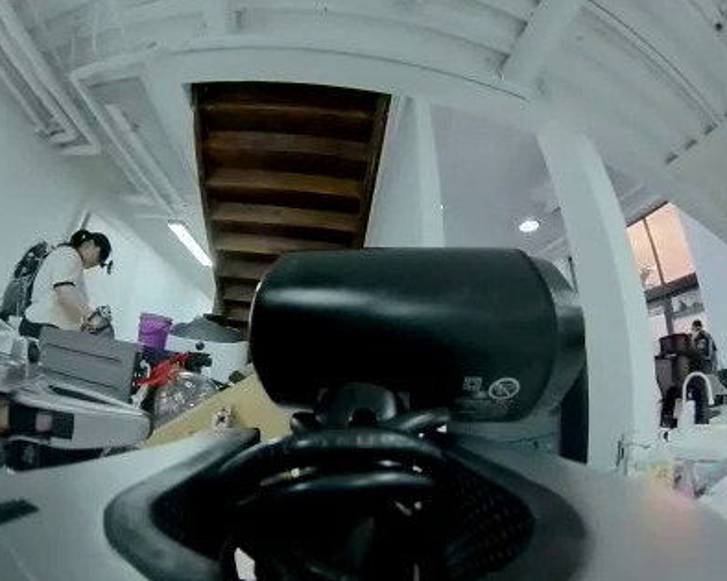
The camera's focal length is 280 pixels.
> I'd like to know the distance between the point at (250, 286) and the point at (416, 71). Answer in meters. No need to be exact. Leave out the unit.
2.2
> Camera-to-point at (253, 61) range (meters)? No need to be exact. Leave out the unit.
1.2
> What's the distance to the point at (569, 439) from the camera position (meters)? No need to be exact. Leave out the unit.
1.1
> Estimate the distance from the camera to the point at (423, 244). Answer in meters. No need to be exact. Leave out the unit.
1.1
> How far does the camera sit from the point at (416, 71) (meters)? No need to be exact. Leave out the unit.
1.3
